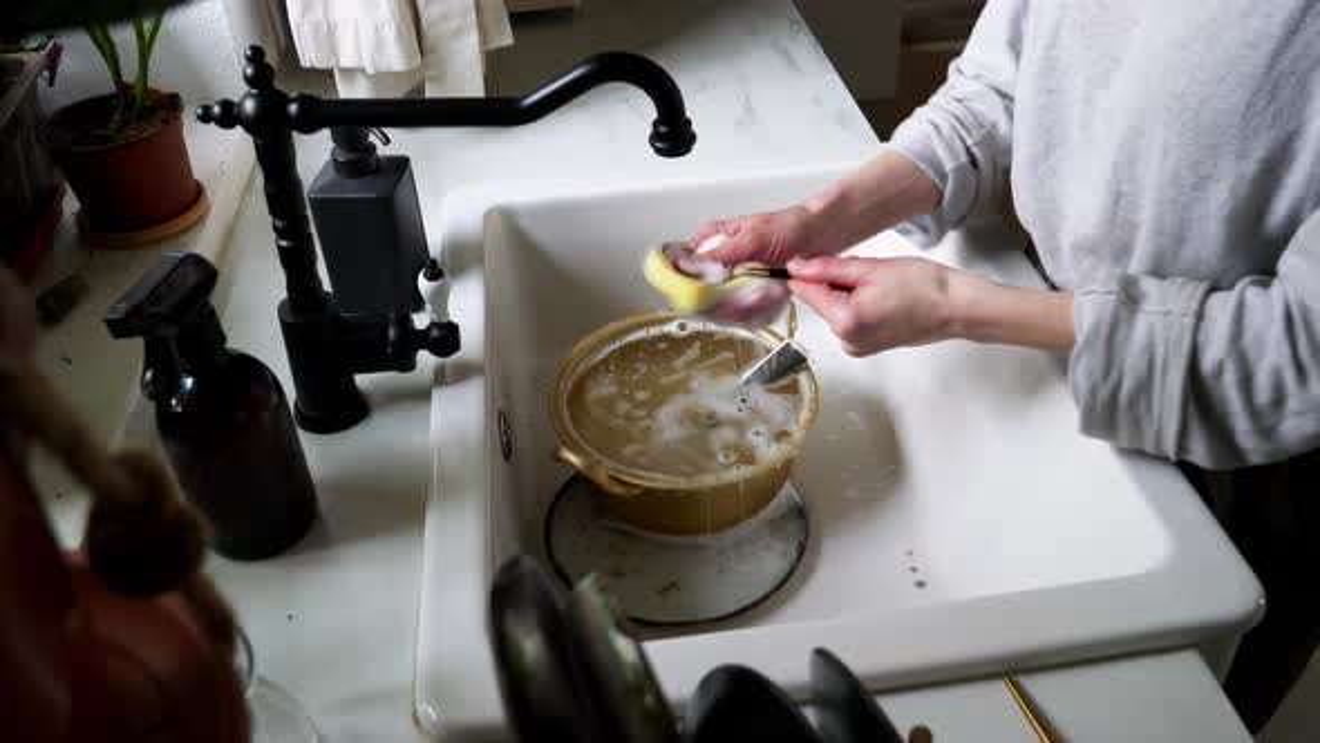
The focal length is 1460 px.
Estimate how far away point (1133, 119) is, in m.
1.011
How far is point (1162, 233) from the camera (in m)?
1.015
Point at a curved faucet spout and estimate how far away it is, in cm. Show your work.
Position in the image: (470, 110)
Edges: (198, 115), (681, 97)
Span in pixels = sqrt((681 - 198)**2 + (115 - 97)**2) = 483 px
Physical span ~ 30.4 cm
Depth = focal length * physical span / span in pixels = 1460 * 30.4 / 483 = 91.9 cm
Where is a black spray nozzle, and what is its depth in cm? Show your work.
Position in the image: (171, 318)
Edges: (155, 399), (182, 254)
Span in pixels = sqrt((182 - 155)**2 + (399 - 254)**2) = 147 px
Physical span ~ 8.4 cm
Depth = focal length * physical span / span in pixels = 1460 * 8.4 / 147 = 83.4 cm
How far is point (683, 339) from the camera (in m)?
1.203
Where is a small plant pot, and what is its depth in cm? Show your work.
Position in the image: (126, 171)
Edges: (70, 106), (180, 231)
Span in pixels = sqrt((180 - 70)**2 + (231 - 106)**2) = 167 px
Physical span ~ 13.9 cm
Depth = focal length * physical span / span in pixels = 1460 * 13.9 / 167 = 121.5 cm
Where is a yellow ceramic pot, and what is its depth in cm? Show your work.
Position in the image: (667, 488)
Edges: (551, 406), (777, 491)
Span in pixels = sqrt((777 - 551)**2 + (491 - 406)**2) = 241 px
Physical span ~ 17.8 cm
Depth = focal length * physical span / span in pixels = 1460 * 17.8 / 241 = 107.8 cm
